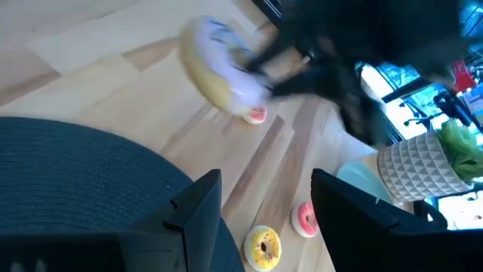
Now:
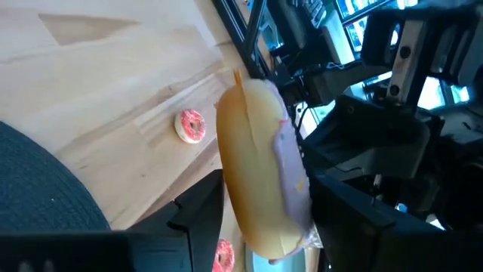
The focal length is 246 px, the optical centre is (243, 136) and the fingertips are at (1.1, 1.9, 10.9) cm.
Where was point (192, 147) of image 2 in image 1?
[259, 128]
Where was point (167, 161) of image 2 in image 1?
[240, 142]
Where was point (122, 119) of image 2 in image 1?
[197, 117]
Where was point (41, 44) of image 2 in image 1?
[128, 75]
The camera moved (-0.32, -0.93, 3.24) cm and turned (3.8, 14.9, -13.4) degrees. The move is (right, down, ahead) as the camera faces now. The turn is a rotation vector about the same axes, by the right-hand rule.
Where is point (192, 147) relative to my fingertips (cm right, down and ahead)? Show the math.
Same point in image 1: (259, 128)
Lens distortion: small
Corrected for the turn = (259, 128) rotated by (-3.8, -14.9, 13.4) degrees = (194, 141)
Shift in y = 141 - 147 = -6 px, too small to triangulate
Depth by eye ≈ 34.7 cm
Right of the camera = (x - centre x) × depth / focal length = (192 - 243) × 34.7 / 246 = -7.2 cm
Down from the camera = (y - centre y) × depth / focal length = (147 - 136) × 34.7 / 246 = 1.6 cm
Offset = (right, down, depth) - fingertips = (-7.2, 1.6, 34.7) - (1.1, 1.9, 10.9) = (-8.3, -0.3, 23.8) cm
Between the fingers? no
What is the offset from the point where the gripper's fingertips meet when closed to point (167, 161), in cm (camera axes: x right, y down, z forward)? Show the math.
Same point in image 1: (240, 142)
Lens distortion: small, but the shift is too small to rely on once the turn is undone
Depth by eye ≈ 30.3 cm
Right of the camera = (x - centre x) × depth / focal length = (167 - 243) × 30.3 / 246 = -9.4 cm
Down from the camera = (y - centre y) × depth / focal length = (161 - 136) × 30.3 / 246 = 3.1 cm
Offset = (right, down, depth) - fingertips = (-9.4, 3.1, 30.3) - (1.1, 1.9, 10.9) = (-10.5, 1.2, 19.4) cm
Between the fingers? no
